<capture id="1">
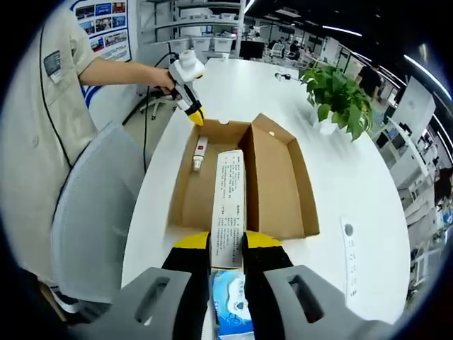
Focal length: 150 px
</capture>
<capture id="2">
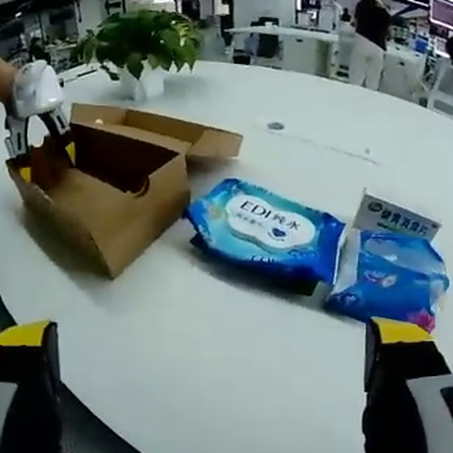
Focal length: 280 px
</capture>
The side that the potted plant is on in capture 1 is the right.
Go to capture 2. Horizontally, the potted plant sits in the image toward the left.
